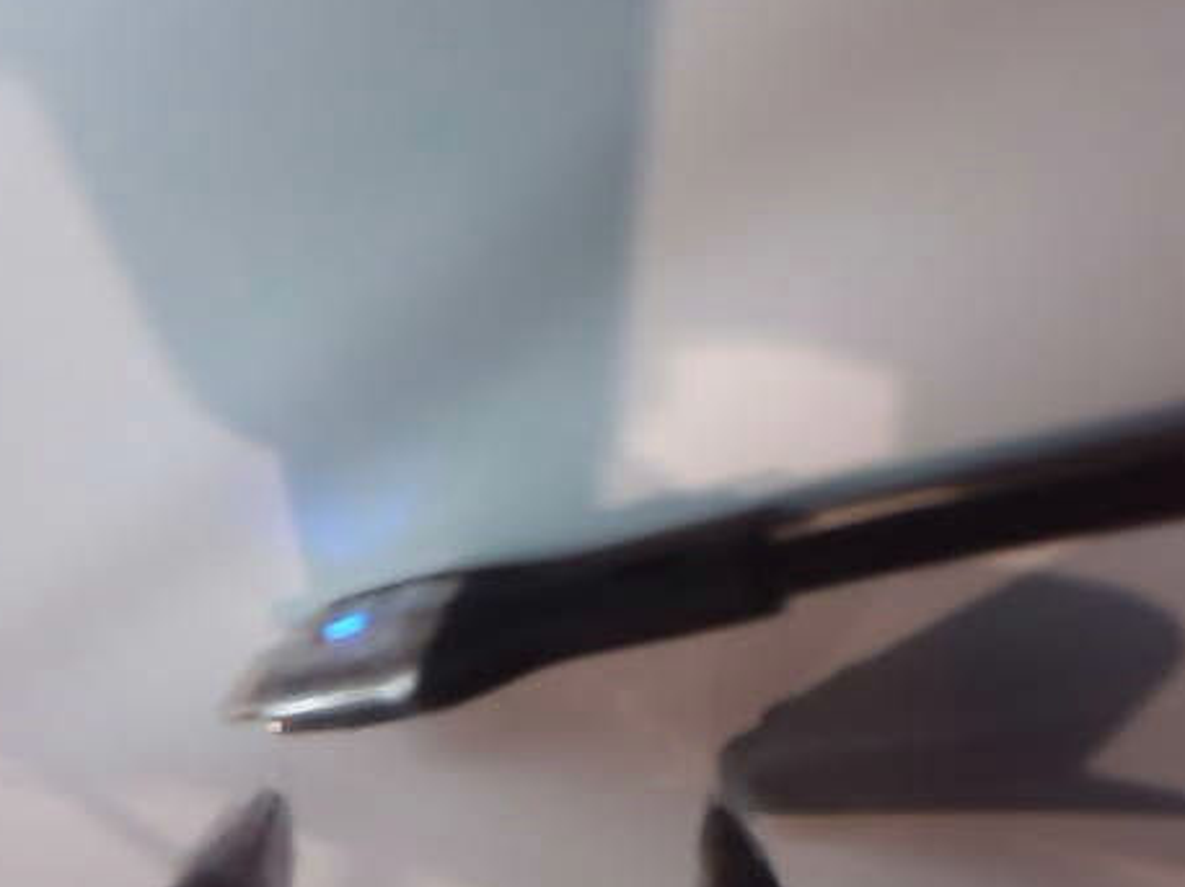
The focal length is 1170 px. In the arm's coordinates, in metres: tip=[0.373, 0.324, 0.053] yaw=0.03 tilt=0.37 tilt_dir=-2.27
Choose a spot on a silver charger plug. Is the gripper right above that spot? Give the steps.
Silver charger plug: at (345, 660)
Going straight down, the gripper lands at: (528, 693)
Gap right in the image ≈ -0.014 m
Gap up in the image ≈ 0.007 m
Image right, in the arm's axes = (cos(yaw), sin(yaw)) = (cos(0.03), sin(0.03)) = (1.000, 0.030)
Image up, in the arm's axes = (-sin(yaw), cos(yaw)) = (-0.030, 1.000)
Move = gap right × image right + gap up × image up = -0.014 × (1.000, 0.030) + 0.007 × (-0.030, 1.000) = (-0.014, 0.007) m
Goal = tip + move = (0.373, 0.324) + (-0.014, 0.007) = (0.359, 0.331) m
Distance to move = √((-0.014)² + 0.007²) = 0.016 m
Lined up (within 0.02 m)? 0.016 < 0.02, so yes
